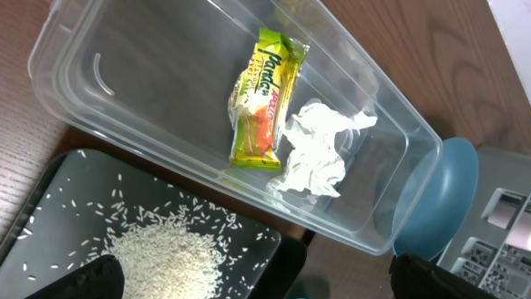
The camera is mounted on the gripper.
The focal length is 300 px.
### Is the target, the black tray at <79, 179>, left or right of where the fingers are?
left

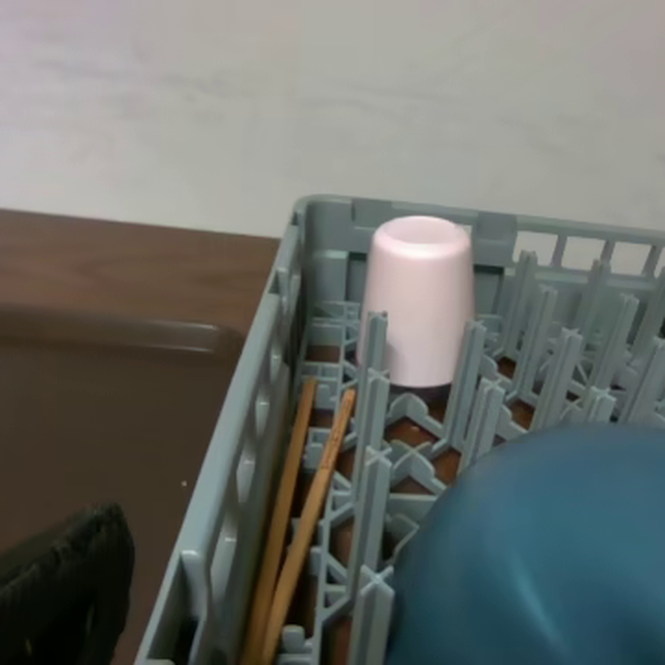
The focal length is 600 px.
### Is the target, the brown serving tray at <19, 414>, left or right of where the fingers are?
left

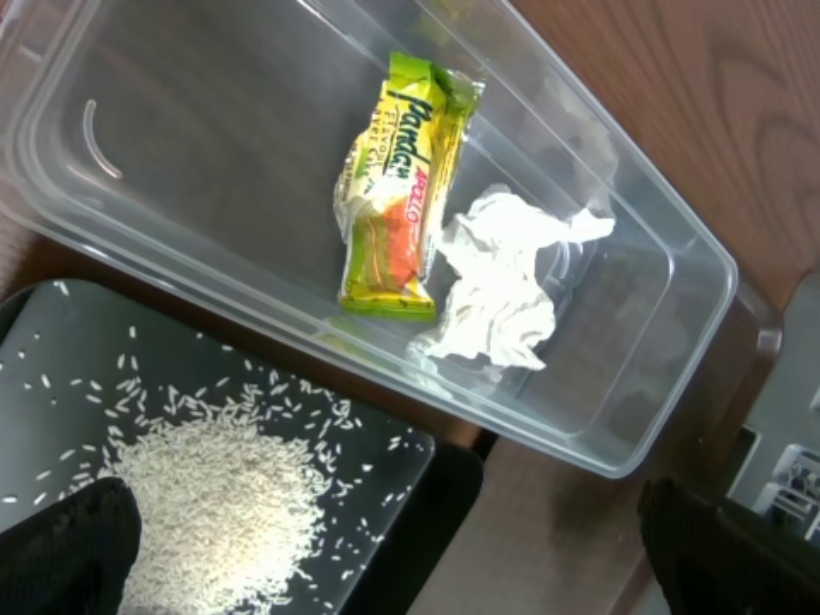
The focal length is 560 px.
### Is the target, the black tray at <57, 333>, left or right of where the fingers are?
left

